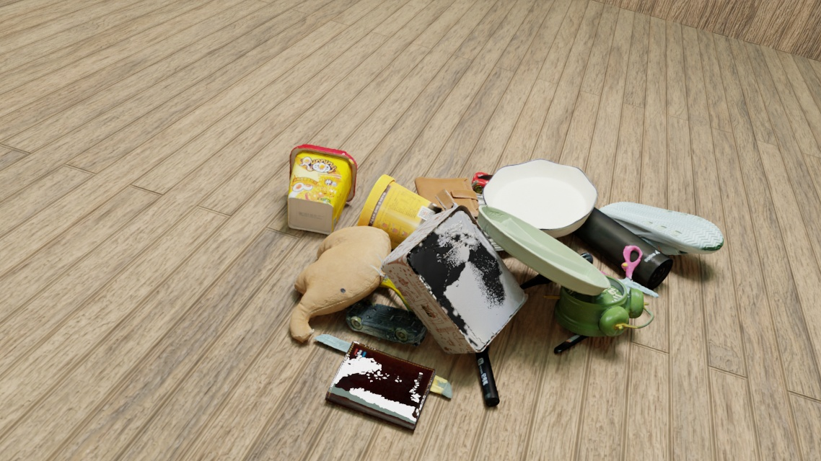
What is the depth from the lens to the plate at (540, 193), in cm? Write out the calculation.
Edge pixels: (497, 170), (589, 213)
Real size parallel to the image plane ≈ 18.7 cm
Size in pixels = √((589 − 497)² + (213 − 170)²) = 102 px
Focal length ≈ 660 px
Depth = focal length × real size ÷ size in pixels = 660 × 18.7 ÷ 102 = 121.0 cm
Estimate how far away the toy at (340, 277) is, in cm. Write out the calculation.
Edge pixels: (290, 316), (390, 240)
Real size parallel to the image plane ≈ 18.4 cm
Size in pixels = √((390 − 290)² + (316 − 240)²) = 126 px
Depth = focal length × real size ÷ size in pixels = 660 × 18.4 ÷ 126 = 96.4 cm
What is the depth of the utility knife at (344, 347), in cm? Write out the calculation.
Edge pixels: (320, 334), (453, 392)
Real size parallel to the image plane ≈ 19.8 cm
Size in pixels = √((453 − 320)² + (392 − 334)²) = 145 px
Depth = focal length × real size ÷ size in pixels = 660 × 19.8 ÷ 145 = 90.1 cm
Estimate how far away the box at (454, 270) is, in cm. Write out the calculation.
Edge pixels: (416, 228), (498, 336)
Real size parallel to the image plane ≈ 19.9 cm
Size in pixels = √((498 − 416)² + (336 − 228)²) = 136 px
Depth = focal length × real size ÷ size in pixels = 660 × 19.9 ÷ 136 = 96.6 cm
